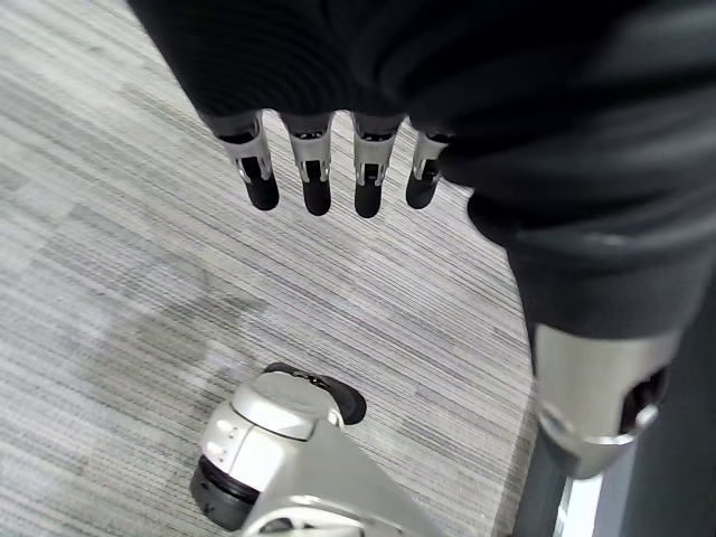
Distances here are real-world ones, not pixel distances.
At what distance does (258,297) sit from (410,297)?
0.29 meters

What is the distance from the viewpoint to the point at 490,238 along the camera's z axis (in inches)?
2.38

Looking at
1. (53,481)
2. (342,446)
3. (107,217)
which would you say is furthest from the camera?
(107,217)

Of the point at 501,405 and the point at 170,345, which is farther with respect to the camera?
the point at 501,405

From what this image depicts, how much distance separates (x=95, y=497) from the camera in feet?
1.62

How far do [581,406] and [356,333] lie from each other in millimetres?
584

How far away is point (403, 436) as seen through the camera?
0.64m

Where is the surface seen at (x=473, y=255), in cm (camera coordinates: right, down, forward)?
(23.8, -7.2, 76.5)

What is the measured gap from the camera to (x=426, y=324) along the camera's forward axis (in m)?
0.70

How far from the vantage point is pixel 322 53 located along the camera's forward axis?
0.06 m

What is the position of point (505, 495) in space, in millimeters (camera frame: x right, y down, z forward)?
(269, 398, 672)

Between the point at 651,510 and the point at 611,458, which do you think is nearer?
the point at 611,458

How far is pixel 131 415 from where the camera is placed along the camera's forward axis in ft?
1.73

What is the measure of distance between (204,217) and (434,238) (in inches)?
17.75

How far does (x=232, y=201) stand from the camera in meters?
0.63

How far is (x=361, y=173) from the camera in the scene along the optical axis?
0.15 meters

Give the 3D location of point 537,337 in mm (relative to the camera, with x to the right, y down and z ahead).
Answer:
(35, 10, 71)

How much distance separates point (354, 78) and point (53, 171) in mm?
719

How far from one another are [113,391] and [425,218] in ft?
2.08

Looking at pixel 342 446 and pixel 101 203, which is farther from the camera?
pixel 101 203

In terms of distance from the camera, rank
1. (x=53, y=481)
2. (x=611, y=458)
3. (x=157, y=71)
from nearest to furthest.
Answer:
(x=611, y=458)
(x=53, y=481)
(x=157, y=71)

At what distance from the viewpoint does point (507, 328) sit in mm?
751

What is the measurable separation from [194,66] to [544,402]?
0.349 ft
